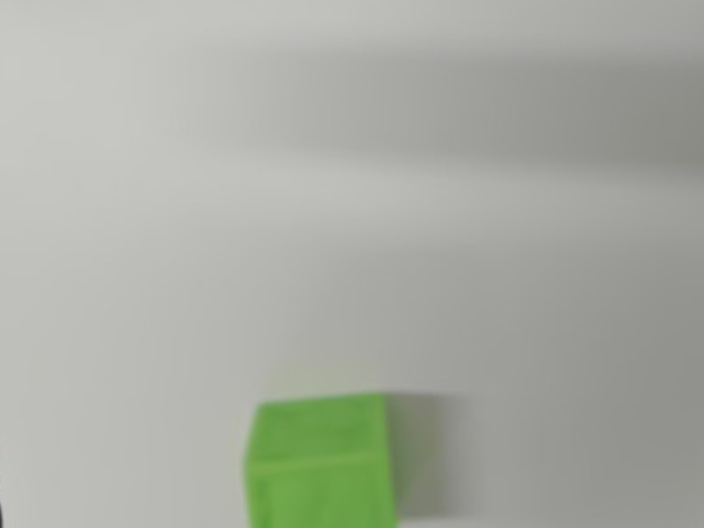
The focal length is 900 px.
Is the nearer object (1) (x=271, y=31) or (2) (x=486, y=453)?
(1) (x=271, y=31)

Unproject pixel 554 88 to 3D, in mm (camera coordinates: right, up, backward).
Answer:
(77, 67, -340)

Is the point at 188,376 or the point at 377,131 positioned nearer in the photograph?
the point at 377,131

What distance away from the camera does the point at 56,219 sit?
358 millimetres

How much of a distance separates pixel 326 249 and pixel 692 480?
181 millimetres

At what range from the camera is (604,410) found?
374 mm

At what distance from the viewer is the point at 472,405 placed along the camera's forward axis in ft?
1.228

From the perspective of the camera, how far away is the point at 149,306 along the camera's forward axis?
1.203 ft

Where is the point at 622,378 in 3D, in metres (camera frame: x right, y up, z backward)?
(0.110, -0.047, -0.370)

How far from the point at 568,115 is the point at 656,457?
0.486 feet

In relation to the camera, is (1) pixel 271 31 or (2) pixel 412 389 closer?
(1) pixel 271 31

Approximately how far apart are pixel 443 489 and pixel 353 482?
0.068m

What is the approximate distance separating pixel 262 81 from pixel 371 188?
59 mm

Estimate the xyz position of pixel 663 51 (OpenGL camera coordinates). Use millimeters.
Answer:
(117, 80, -336)

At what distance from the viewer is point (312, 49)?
0.339 meters

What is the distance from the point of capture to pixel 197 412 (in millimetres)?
378

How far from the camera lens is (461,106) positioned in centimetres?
34.3

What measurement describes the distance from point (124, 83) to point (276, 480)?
158 millimetres

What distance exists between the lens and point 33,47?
34.2 cm

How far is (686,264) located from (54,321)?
25.3 cm

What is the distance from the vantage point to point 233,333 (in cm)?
36.9
